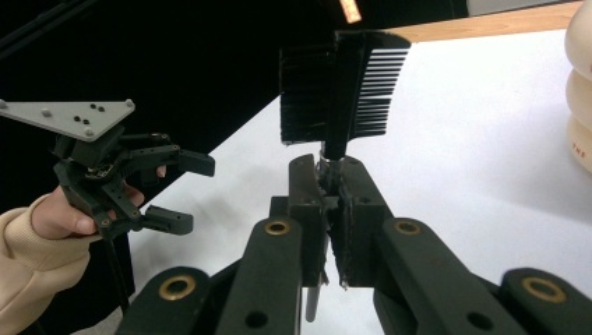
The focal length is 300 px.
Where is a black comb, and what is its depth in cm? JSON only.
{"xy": [339, 74], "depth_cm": 7.5}
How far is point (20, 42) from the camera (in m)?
0.826
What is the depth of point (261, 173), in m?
0.398
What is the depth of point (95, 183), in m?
0.272
